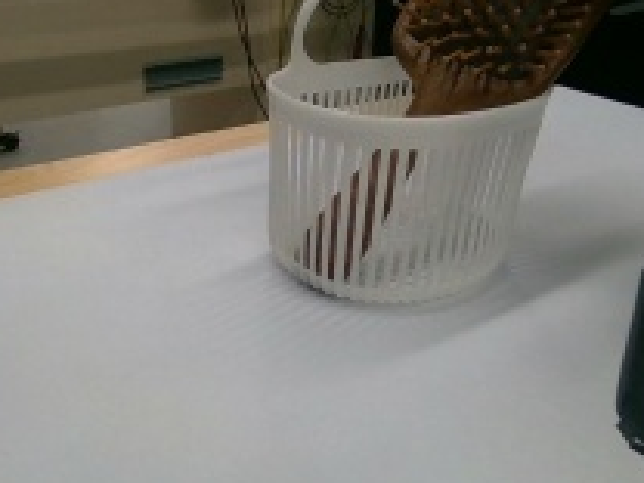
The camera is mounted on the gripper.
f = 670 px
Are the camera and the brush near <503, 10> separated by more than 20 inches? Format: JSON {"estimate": false}
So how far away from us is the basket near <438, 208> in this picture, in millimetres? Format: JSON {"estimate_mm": 301}
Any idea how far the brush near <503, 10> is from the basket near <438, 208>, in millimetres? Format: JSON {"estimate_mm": 92}
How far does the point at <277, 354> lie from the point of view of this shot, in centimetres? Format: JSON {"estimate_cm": 28.2}
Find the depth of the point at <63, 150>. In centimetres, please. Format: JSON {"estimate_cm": 202.4}
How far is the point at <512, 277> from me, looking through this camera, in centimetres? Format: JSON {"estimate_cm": 36.0}
